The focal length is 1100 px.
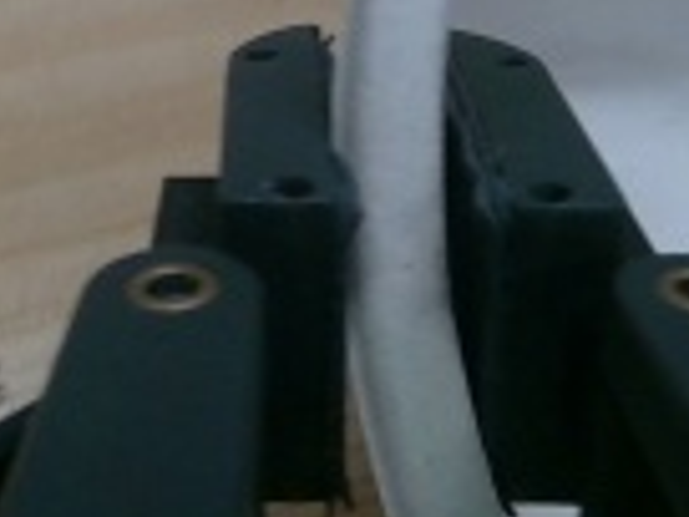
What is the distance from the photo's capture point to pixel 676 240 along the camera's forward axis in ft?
0.59

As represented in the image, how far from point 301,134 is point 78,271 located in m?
0.07

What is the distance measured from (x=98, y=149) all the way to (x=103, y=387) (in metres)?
0.10

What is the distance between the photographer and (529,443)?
0.09 meters

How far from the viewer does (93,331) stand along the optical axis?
0.234ft

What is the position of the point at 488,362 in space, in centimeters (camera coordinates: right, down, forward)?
(1.1, 0.8, 8.7)

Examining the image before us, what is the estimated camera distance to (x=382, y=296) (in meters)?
0.09

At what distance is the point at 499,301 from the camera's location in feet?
0.28

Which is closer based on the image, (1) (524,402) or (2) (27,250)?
(1) (524,402)

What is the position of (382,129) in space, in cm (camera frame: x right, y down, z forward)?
(0.3, -1.1, 9.3)

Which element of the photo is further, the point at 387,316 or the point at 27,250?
the point at 27,250

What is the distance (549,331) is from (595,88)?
0.11 meters

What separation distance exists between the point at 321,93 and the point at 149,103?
0.226 ft

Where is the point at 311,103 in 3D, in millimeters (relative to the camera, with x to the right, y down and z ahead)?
(-3, -14, 100)

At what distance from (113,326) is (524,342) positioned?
3.2 centimetres

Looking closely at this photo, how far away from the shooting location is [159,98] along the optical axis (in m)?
0.17

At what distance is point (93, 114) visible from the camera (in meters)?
0.16

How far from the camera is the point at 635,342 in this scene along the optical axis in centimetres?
7.4

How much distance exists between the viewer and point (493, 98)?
9.8cm

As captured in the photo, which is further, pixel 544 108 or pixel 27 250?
pixel 27 250
